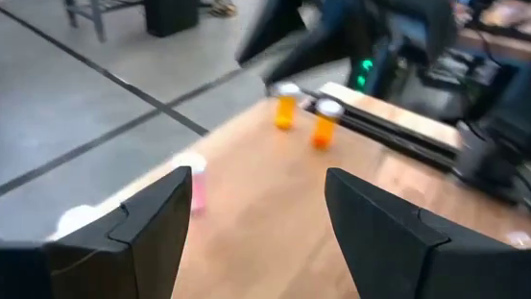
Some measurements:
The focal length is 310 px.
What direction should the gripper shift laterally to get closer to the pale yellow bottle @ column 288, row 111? right
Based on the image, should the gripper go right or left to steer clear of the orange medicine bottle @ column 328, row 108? left
